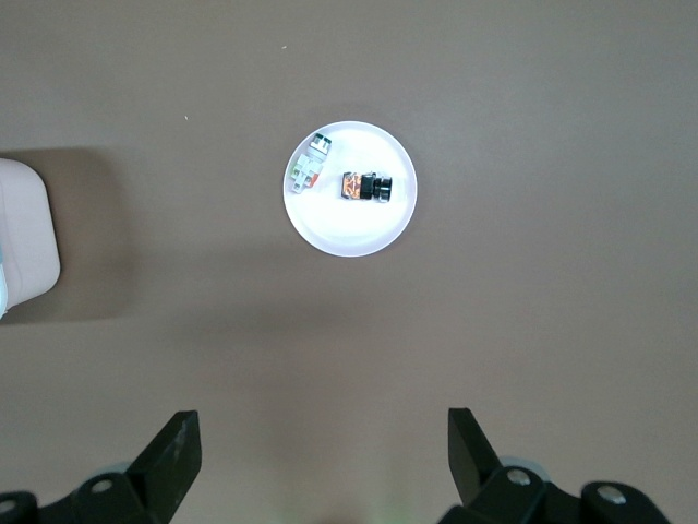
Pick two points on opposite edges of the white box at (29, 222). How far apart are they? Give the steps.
Actual size ≈ 18.2 cm
Opposite edges: (29, 168), (29, 298)
Size in pixels = 298 − 168 = 130 px
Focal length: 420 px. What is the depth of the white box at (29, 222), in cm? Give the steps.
Depth = focal length × actual size / size in pixels = 420 × 18.2 / 130 = 58.8 cm
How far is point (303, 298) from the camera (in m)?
0.63
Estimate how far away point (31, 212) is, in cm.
56.9
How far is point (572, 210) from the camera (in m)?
0.59
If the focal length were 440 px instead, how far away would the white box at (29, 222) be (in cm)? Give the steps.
Depth = focal length × actual size / size in pixels = 440 × 18.2 / 130 = 61.6 cm
